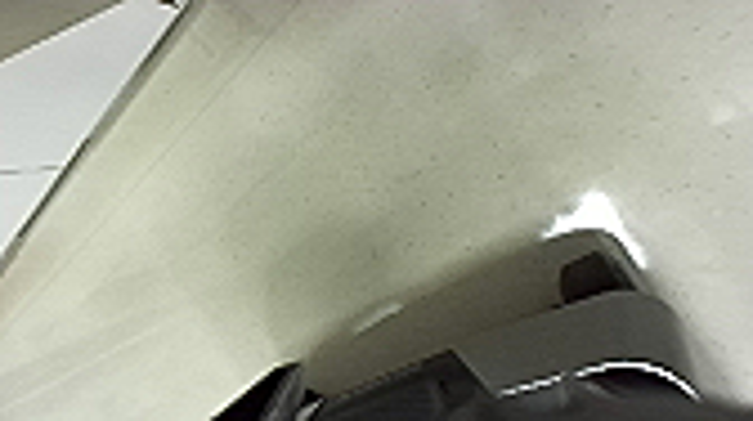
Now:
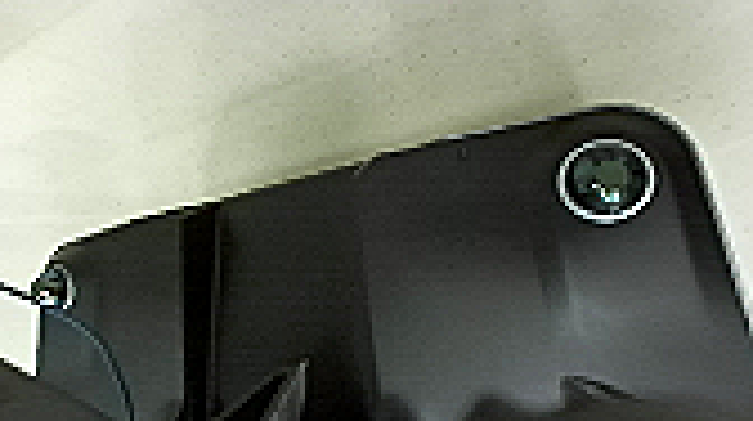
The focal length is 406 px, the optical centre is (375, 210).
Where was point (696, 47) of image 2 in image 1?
[592, 41]
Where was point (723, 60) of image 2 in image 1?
[618, 45]
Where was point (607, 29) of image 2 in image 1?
[513, 49]
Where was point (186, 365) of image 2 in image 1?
out of view
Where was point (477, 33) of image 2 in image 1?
[408, 87]
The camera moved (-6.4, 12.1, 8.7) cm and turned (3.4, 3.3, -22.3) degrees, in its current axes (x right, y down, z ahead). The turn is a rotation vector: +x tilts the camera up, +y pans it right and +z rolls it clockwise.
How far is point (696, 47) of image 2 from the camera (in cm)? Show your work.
In image 1: (592, 41)
Lens distortion: small
Without the rotation = (592, 41) rotated by (-3.4, -3.3, 22.3) degrees = (601, 158)
Shift in y = 158 − 47 = 111 px
Pixels from centre = 158 − 210 = -52 px
Depth = (focal length × move down − pixels from centre × move ahead) ÷ shift = (406 × 12.1 − (-52) × 8.7) ÷ 111 = (4912.6 − (-452.4)) ÷ 111 = 5365 ÷ 111 = 48.3 cm
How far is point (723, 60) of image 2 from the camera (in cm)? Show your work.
In image 1: (618, 45)
Lens distortion: small
Without the rotation = (618, 45) rotated by (-3.4, -3.3, 22.3) degrees = (622, 171)
Shift in y = 171 − 60 = 111 px
Pixels from centre = 171 − 210 = -39 px
Depth = (focal length × move down − pixels from centre × move ahead) ÷ shift = (406 × 12.1 − (-39) × 8.7) ÷ 111 = (4912.6 − (-339.3)) ÷ 111 = 5251.9 ÷ 111 = 47.3 cm
